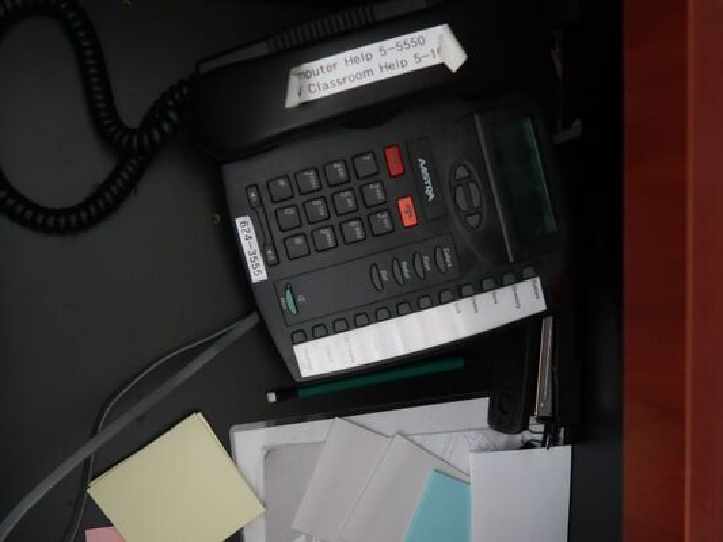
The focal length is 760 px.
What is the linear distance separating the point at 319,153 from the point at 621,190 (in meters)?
0.22

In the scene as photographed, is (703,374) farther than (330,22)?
No

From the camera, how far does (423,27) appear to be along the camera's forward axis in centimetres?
54

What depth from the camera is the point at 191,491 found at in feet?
2.10

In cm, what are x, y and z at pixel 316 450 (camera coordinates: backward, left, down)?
(-66, 4, 16)

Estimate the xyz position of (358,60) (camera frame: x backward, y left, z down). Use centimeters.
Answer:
(-54, 0, -15)

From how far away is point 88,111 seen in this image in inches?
24.2

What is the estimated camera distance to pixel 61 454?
62cm

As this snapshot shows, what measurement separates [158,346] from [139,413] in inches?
2.2

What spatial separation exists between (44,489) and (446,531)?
333 millimetres

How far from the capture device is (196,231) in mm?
640

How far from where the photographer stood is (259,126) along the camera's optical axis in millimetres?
546

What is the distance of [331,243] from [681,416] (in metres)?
0.27

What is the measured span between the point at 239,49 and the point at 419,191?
17cm

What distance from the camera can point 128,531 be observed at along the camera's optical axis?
629 mm

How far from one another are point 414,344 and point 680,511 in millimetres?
222

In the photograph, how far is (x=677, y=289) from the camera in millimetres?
462

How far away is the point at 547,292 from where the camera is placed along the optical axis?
0.60 metres

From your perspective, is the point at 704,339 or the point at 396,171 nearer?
the point at 704,339

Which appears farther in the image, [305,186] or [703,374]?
[305,186]

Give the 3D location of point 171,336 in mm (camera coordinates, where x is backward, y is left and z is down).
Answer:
(-636, 158, 55)
